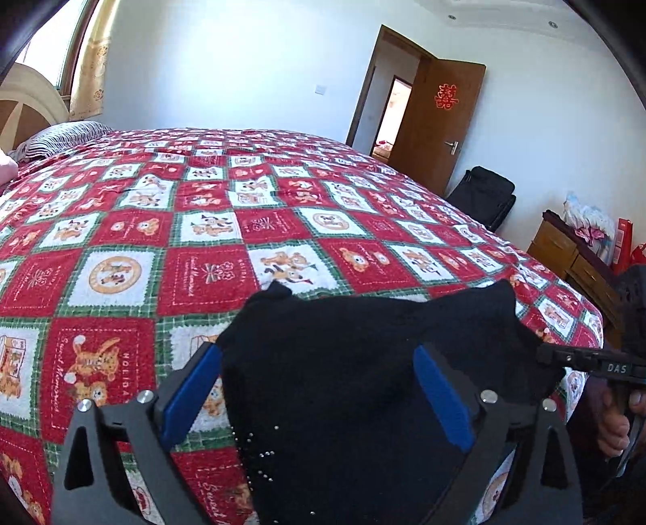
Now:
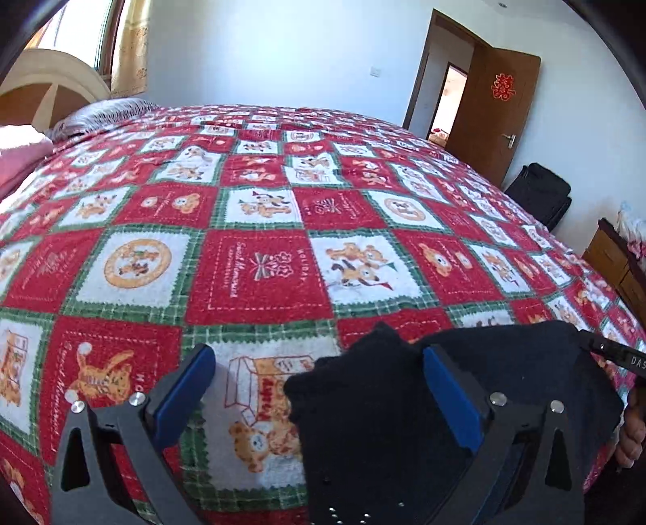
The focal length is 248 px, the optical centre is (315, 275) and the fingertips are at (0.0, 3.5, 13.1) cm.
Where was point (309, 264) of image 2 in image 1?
[246, 270]
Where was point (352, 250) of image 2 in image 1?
[281, 257]
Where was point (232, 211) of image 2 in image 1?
[185, 232]
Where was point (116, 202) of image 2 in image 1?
[89, 227]
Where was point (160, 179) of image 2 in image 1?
[124, 206]
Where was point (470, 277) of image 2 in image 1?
[387, 271]
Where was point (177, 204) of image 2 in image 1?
[141, 228]
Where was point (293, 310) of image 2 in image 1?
[235, 302]
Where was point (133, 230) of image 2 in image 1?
[108, 249]
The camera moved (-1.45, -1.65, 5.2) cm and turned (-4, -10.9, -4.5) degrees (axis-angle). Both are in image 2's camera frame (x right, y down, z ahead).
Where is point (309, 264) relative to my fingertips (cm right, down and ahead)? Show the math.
In image 1: (246, 270)
Lens distortion: too large to triangulate
Depth: about 18.0 cm
Right of the camera = (x - centre x) * depth / focal length = (309 - 315) * 18.0 / 248 = -0.4 cm
Down from the camera = (y - centre y) * depth / focal length = (264 - 275) * 18.0 / 248 = -0.8 cm
Offset = (right, down, depth) - fingertips = (-0.4, -0.8, 18.0) - (0.0, 3.5, 13.1) = (-0.4, -4.3, 4.9) cm
Between the fingers? no
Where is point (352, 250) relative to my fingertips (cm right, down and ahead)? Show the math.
In image 1: (281, 257)
Lens distortion: small
With the camera's turn undone = (281, 257) rotated by (4, 10.9, 4.5) degrees = (330, 239)
Shift in x = 330 - 352 = -22 px
Pixels from centre = 330 - 315 = 15 px
Depth = (focal length * move right - pixels from centre * move ahead) / shift = (248 * (-1.45) - 15 * 5.2) / (-22) = (-359.6 - 78) / (-22) = -437.6 / (-22) = 19.9 cm
Right of the camera = (x - centre x) * depth / focal length = (352 - 315) * 19.9 / 248 = 3.0 cm
Down from the camera = (y - centre y) * depth / focal length = (250 - 275) * 19.9 / 248 = -2.0 cm
Offset = (right, down, depth) - fingertips = (3.0, -2.0, 19.9) - (0.0, 3.5, 13.1) = (3.0, -5.5, 6.8) cm
Between the fingers? no
